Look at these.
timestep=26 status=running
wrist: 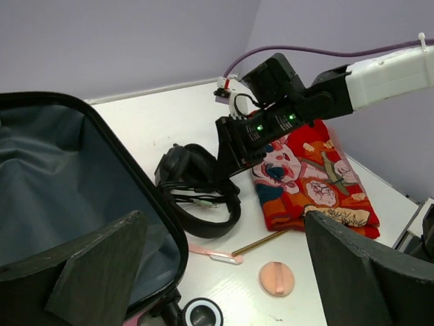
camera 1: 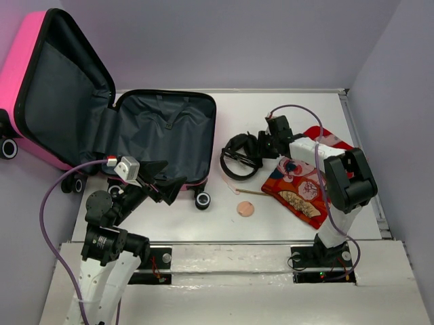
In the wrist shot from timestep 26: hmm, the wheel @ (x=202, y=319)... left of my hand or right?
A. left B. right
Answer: A
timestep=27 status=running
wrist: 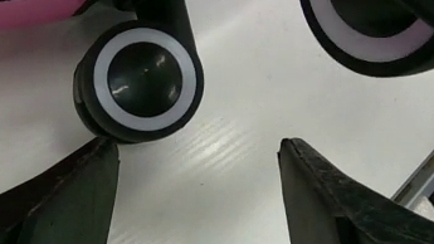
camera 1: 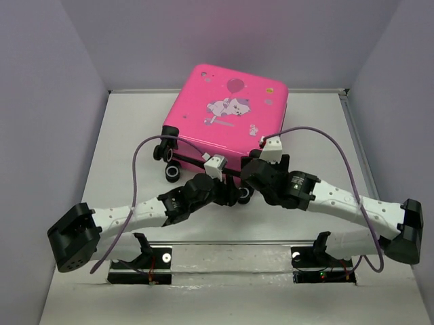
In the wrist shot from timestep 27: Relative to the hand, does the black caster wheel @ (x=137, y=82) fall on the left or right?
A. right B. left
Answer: B
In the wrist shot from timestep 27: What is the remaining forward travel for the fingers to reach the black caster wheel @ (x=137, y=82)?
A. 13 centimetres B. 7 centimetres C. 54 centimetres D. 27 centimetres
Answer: B
